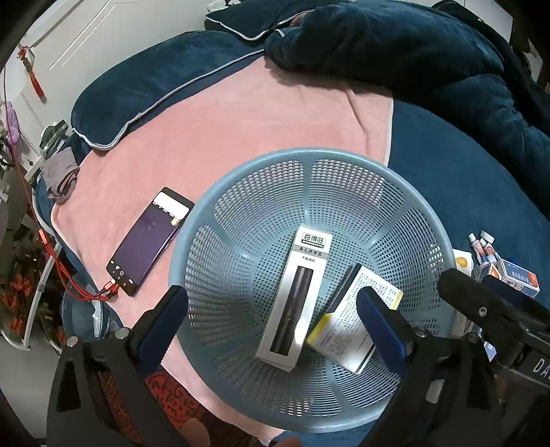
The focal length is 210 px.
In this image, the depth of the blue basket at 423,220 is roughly 17 centimeters.
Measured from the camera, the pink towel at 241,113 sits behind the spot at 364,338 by 20 centimeters.
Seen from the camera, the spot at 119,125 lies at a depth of 31 centimeters.
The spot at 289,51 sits 33 centimeters from the camera.
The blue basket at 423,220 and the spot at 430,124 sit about 37 centimeters from each other.
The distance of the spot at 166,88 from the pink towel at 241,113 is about 22 centimeters.
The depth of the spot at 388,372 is 14 centimeters.
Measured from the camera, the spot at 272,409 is 11 centimeters away.
